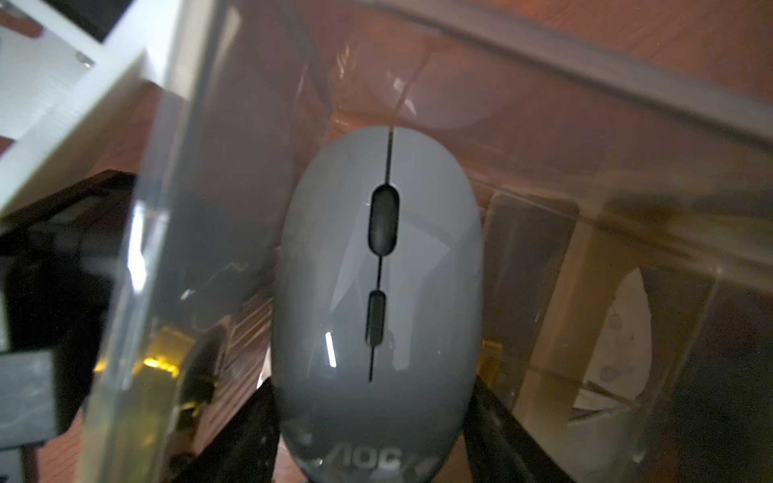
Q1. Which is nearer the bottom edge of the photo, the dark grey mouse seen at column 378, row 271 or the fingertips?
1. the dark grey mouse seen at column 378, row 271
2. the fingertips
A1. 2

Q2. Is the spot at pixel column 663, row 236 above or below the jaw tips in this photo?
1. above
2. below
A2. 1

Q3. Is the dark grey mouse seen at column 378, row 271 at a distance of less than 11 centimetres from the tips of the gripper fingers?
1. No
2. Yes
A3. 2

